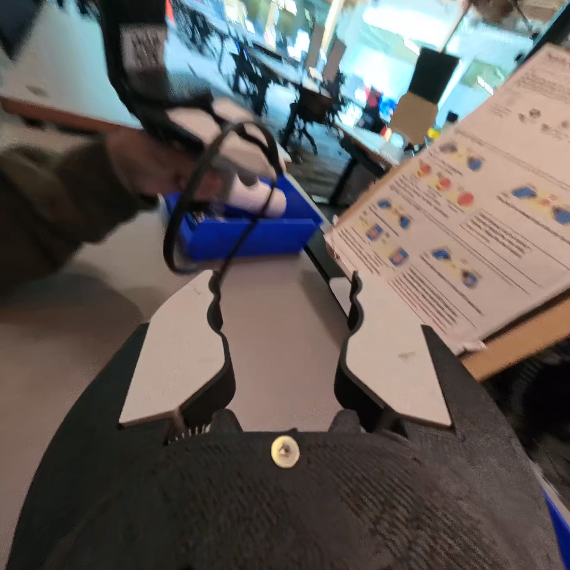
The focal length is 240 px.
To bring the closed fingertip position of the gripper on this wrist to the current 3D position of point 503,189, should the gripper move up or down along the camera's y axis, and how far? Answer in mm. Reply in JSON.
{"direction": "up", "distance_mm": 130}

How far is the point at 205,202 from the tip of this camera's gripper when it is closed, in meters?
0.154

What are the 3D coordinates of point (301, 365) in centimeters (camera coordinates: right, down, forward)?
(2.7, 13.2, 39.3)

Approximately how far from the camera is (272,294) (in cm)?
47.5

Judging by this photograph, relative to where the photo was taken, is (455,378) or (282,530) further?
(455,378)

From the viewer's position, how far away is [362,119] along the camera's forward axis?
13.069 ft

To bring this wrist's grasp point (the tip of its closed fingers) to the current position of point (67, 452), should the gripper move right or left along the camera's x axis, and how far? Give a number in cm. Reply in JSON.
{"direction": "left", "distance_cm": 4.9}

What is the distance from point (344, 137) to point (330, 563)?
250.1 cm

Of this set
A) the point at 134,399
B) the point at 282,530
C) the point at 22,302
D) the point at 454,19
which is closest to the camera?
the point at 282,530

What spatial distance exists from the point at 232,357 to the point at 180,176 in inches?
9.82

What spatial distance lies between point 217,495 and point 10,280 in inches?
15.43

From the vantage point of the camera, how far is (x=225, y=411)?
0.060 m

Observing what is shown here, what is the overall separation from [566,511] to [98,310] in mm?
793

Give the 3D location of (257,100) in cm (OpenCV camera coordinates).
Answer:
(-41.8, -278.1, 359.9)

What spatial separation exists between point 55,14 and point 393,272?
180.4 centimetres

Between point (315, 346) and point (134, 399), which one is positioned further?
point (315, 346)

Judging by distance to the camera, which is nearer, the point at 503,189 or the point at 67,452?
the point at 67,452

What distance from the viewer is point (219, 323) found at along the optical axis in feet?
0.348

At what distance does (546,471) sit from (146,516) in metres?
2.126

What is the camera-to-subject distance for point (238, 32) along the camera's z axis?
144.49 inches

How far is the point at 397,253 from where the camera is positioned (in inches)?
15.88

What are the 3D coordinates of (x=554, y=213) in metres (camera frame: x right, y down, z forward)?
(0.350, -0.093, 0.310)

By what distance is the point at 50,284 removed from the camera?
0.335 meters

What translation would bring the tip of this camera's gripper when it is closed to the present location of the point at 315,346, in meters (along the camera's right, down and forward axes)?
(0.055, 0.118, 0.286)

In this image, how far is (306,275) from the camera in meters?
0.552

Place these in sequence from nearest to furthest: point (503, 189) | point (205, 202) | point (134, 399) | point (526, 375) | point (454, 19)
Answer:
point (134, 399) → point (205, 202) → point (503, 189) → point (526, 375) → point (454, 19)

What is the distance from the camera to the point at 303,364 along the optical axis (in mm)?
396
